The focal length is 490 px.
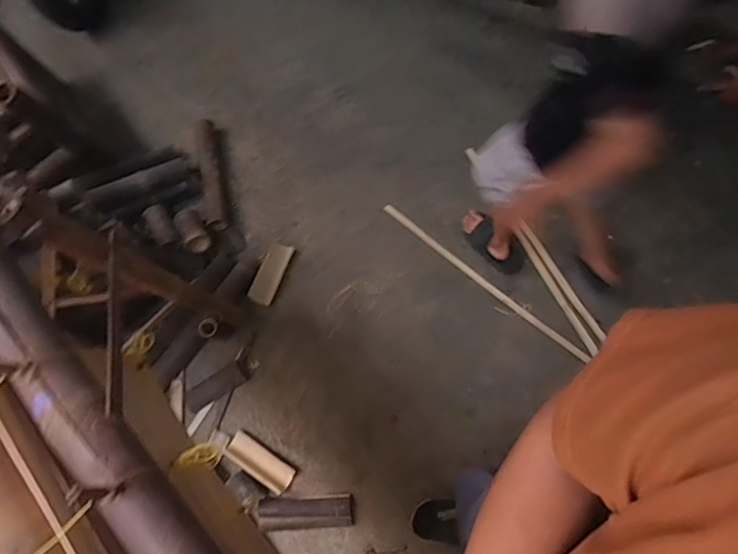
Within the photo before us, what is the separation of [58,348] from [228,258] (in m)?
1.03

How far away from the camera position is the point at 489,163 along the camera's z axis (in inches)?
46.90

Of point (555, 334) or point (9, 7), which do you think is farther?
point (9, 7)

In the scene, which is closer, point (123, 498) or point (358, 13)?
point (123, 498)

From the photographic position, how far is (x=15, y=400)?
0.59 m

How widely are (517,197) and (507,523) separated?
888 mm

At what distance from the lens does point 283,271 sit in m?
1.62

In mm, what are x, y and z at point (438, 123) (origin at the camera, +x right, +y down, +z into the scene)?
(253, -560, 1806)

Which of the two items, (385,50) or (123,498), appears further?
(385,50)

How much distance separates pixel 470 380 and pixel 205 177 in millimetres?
1131

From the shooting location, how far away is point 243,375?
153.3 cm

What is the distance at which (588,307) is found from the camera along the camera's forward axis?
5.055ft

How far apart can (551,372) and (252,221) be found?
3.549ft

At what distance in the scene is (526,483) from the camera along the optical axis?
15.73 inches

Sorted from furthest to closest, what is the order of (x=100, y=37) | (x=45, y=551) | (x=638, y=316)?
(x=100, y=37), (x=45, y=551), (x=638, y=316)

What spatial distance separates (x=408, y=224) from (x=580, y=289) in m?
0.59

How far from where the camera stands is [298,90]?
1.83 m

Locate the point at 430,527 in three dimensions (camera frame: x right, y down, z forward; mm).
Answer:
(168, 681, 1344)

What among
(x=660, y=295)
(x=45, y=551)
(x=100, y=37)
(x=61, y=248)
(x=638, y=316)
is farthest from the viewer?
(x=100, y=37)

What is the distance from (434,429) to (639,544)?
4.090 feet

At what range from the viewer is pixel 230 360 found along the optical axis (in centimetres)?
155.8

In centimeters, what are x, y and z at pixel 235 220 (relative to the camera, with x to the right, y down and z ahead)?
(-47.4, -20.0, 175.1)

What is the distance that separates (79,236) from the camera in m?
0.88
